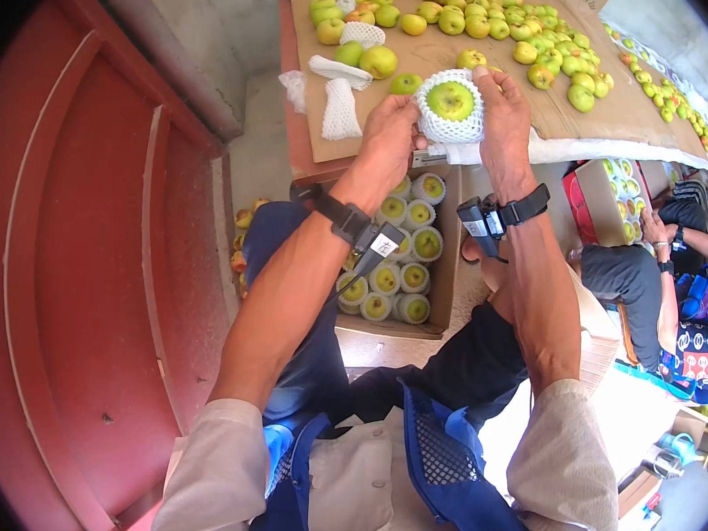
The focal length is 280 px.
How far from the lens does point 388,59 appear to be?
387 millimetres

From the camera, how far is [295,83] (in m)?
0.41

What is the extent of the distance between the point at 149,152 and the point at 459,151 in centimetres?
62.5

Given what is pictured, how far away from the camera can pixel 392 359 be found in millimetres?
776

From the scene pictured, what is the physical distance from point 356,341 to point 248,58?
3.694 feet

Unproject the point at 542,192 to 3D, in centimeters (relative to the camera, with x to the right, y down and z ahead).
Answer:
(20.7, -8.3, 24.6)

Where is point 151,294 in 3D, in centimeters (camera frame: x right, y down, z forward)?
(-37.6, 5.1, 41.0)

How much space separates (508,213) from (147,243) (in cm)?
59.2

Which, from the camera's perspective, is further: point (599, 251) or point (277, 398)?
point (599, 251)

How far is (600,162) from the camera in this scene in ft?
1.86

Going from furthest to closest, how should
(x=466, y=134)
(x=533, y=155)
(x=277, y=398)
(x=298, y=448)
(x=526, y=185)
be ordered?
(x=533, y=155) > (x=277, y=398) > (x=466, y=134) > (x=526, y=185) > (x=298, y=448)

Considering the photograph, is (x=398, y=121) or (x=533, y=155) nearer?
(x=398, y=121)

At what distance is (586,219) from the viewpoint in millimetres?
720

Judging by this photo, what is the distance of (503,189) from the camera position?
0.892 feet

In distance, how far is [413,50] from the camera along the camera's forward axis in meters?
0.45

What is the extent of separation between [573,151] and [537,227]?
0.36 m

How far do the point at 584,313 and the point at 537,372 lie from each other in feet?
1.77

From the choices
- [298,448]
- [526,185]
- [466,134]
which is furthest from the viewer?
[466,134]

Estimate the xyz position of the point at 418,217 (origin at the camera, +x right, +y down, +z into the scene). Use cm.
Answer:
(15.7, -11.9, 66.0)

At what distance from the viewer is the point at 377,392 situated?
458mm

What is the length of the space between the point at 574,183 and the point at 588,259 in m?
0.46

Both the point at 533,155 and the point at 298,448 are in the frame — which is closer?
the point at 298,448

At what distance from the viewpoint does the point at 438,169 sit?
0.68 m
